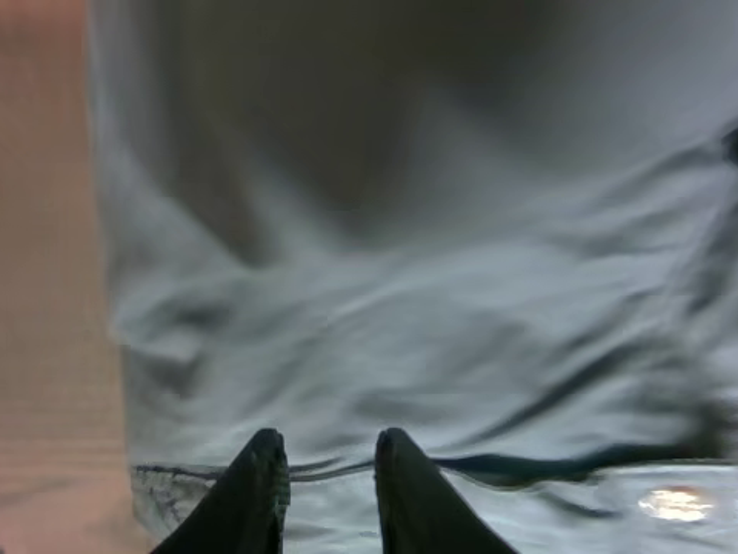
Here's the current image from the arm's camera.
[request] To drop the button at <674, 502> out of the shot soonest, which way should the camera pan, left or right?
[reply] left
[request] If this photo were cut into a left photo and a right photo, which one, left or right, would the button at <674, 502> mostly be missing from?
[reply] left
